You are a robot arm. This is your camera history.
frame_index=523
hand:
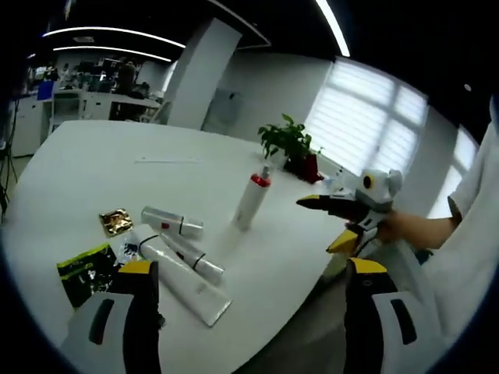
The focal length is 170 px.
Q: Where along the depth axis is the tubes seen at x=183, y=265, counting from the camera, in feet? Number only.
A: 0.7
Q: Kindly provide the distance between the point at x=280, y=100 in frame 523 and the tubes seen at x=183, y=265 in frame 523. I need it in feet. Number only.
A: 10.0
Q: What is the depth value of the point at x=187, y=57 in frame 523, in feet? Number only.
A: 6.7
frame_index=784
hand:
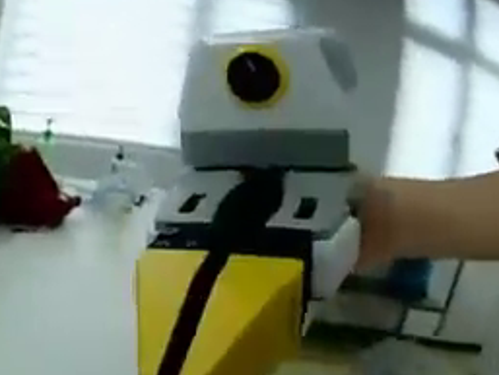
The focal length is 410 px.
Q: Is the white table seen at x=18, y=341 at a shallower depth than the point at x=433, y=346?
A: Yes
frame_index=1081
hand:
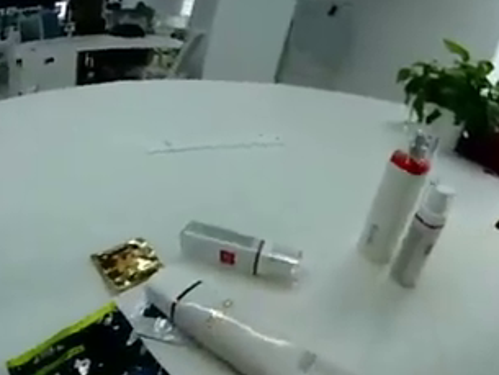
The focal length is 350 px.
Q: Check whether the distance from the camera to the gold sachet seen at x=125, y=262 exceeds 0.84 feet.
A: Yes
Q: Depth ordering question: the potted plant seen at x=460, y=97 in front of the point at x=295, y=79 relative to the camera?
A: Yes
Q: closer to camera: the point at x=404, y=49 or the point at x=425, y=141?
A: point at x=425, y=141
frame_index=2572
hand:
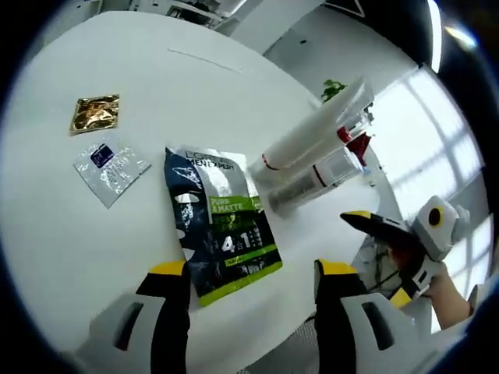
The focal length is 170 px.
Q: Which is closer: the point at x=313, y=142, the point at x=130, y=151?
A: point at x=130, y=151
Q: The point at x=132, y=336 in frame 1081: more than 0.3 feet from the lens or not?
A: Yes
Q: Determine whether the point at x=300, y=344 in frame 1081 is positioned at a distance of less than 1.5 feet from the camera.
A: Yes
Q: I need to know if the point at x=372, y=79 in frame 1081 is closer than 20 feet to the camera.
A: Yes
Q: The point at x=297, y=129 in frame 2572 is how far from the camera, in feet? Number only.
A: 0.6
